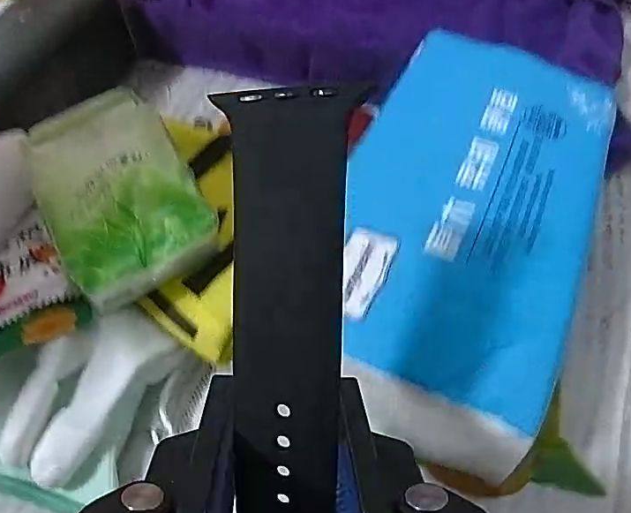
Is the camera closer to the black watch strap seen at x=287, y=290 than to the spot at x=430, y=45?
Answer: yes
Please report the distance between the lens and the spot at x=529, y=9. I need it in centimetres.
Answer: Around 32.2cm.
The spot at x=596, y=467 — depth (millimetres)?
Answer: Approximately 165mm.
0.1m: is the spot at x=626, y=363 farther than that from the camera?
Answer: yes
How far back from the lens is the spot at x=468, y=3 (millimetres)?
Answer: Close to 328mm.
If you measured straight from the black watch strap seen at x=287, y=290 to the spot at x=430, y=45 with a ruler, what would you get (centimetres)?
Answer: Roughly 16.2cm in a straight line.
